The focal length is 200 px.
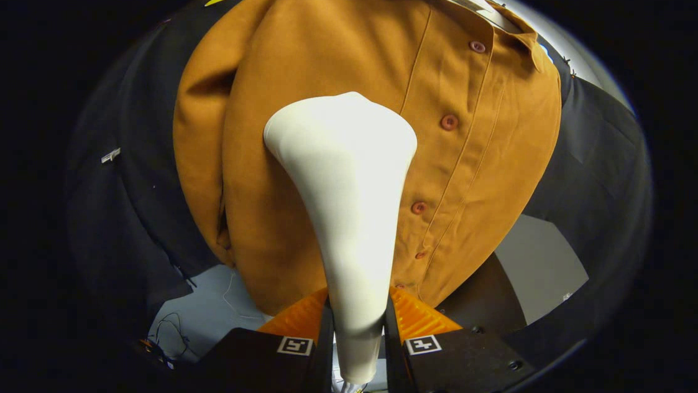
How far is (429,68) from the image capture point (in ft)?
0.368

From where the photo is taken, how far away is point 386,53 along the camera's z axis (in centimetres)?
10.5

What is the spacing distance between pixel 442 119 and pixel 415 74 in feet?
0.151

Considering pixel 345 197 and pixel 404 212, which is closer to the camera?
pixel 345 197

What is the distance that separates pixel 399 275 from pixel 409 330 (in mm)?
156

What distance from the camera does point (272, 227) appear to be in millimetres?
171

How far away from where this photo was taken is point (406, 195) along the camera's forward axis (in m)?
0.174

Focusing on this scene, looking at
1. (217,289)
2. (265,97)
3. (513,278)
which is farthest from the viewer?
(217,289)

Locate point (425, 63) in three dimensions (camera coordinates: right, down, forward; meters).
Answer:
(0.053, -0.113, 0.110)

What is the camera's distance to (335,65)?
0.109 meters

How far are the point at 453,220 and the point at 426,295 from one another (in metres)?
0.158

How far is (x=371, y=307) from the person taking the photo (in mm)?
93

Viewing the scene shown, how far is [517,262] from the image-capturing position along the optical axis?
236 millimetres

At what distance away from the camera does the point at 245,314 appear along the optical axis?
33.50 inches

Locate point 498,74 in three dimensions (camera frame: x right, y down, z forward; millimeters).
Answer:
(131, -130, 110)

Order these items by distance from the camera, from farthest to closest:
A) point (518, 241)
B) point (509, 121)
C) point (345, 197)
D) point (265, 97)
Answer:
point (518, 241) → point (509, 121) → point (265, 97) → point (345, 197)

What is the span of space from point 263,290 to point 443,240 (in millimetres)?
233

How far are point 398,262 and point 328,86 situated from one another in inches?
8.13

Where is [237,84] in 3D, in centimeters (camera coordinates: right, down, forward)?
(-8.3, -9.5, 11.0)

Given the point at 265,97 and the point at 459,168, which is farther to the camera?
the point at 459,168

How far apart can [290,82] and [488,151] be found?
18.5cm

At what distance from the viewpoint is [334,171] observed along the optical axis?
0.320ft

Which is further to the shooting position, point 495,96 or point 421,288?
point 421,288
